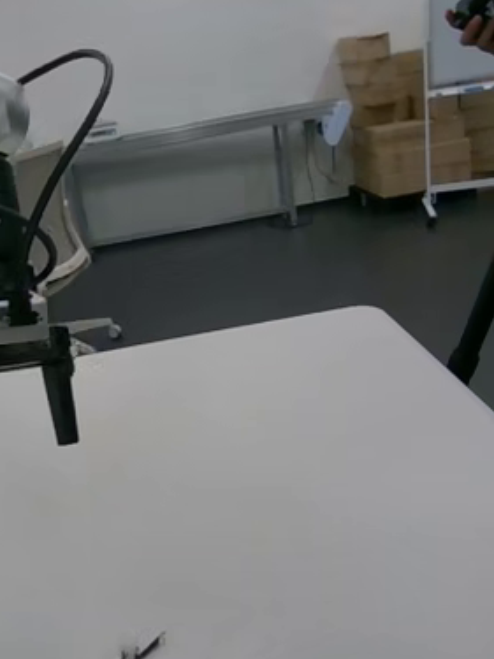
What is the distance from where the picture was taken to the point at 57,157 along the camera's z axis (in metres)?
3.081

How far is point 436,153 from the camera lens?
4.926m

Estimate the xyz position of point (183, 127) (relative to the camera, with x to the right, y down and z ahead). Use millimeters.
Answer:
(-448, -1399, 4973)

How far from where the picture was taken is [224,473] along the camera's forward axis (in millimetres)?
782

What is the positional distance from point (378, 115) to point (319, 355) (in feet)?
14.569

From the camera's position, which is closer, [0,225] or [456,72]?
[0,225]

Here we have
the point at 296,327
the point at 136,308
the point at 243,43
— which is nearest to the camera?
the point at 296,327

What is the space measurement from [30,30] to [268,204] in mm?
2030

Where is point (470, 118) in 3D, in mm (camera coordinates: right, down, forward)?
(1506, -1416, 4935)

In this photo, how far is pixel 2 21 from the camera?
15.276 feet

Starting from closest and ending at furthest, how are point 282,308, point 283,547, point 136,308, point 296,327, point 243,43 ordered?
point 283,547 → point 296,327 → point 282,308 → point 136,308 → point 243,43

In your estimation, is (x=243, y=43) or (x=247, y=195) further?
(x=247, y=195)

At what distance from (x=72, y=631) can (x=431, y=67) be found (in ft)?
14.928

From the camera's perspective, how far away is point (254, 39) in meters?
4.960

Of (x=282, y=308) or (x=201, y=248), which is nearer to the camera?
(x=282, y=308)

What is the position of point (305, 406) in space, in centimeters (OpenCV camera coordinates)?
(7.6, 10.3, 91.3)

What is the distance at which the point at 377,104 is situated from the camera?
5.131 m

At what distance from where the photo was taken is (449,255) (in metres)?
4.030

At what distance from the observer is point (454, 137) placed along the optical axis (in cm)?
489.6

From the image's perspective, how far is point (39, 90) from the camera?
4793 mm

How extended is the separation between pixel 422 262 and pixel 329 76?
73.66 inches

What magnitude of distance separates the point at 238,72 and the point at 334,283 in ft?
6.505

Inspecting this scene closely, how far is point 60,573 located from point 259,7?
193.21 inches
